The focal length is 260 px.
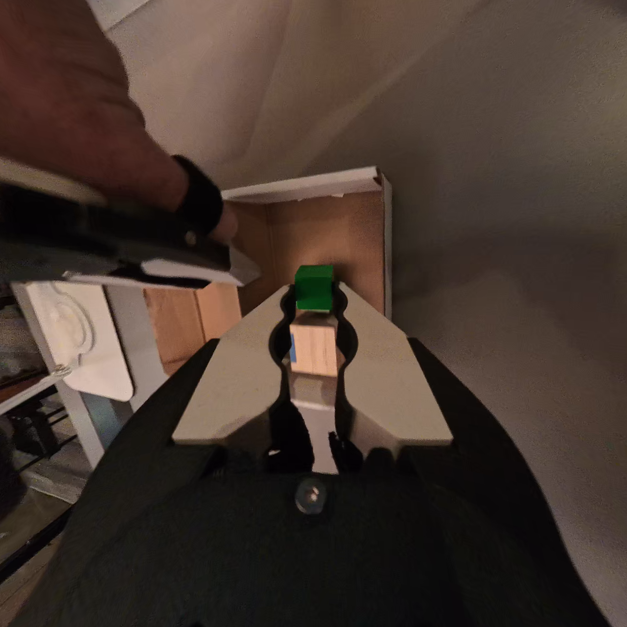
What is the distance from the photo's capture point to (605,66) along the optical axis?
13.5 cm

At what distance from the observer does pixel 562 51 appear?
0.453ft

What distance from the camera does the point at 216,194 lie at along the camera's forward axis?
131 millimetres

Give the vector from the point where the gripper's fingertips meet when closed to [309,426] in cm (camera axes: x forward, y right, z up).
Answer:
(12.5, -0.4, -13.5)

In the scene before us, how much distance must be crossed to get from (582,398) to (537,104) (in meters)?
0.190

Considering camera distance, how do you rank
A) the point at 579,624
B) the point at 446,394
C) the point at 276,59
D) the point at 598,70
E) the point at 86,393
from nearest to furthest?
the point at 579,624 < the point at 446,394 < the point at 598,70 < the point at 276,59 < the point at 86,393

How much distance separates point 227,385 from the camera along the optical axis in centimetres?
7.6

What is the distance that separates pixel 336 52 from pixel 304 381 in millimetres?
234

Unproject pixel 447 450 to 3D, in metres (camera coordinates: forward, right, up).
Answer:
(0.060, 0.031, -0.031)

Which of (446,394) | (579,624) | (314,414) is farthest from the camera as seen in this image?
(314,414)

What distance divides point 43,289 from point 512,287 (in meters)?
0.533

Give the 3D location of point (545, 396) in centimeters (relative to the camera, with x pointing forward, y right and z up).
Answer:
(19.0, 16.7, -6.0)

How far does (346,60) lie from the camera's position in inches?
6.77

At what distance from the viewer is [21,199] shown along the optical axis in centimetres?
7.1

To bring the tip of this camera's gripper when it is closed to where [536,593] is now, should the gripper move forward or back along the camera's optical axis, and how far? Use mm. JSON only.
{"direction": "back", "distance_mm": 113}

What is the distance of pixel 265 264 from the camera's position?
0.718 ft

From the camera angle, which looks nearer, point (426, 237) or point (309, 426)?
point (426, 237)

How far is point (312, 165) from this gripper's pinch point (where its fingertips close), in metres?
0.107

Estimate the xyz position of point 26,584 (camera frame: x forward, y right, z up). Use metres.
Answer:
(1.984, -2.166, -2.043)

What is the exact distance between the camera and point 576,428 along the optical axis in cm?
18.9

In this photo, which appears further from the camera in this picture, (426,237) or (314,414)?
(314,414)

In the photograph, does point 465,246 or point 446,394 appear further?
point 465,246

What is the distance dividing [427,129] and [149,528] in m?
0.221

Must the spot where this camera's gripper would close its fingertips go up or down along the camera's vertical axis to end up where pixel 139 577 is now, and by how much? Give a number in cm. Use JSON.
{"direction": "down", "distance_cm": 5.6}

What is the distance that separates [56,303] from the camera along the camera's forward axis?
0.354 metres

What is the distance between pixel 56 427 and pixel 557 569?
129.17 inches

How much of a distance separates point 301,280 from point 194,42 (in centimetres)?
21.7
